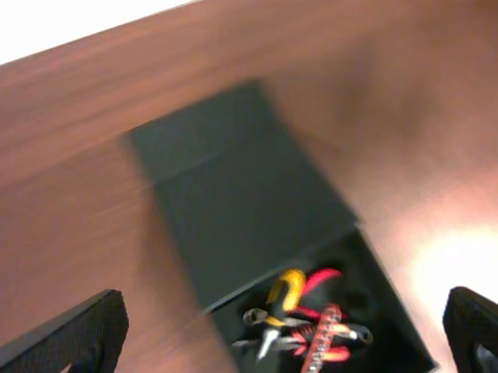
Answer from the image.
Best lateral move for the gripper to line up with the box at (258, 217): left.
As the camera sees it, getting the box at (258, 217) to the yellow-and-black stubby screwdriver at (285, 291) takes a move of 0.031 meters right, 0.089 meters down and 0.011 meters forward.
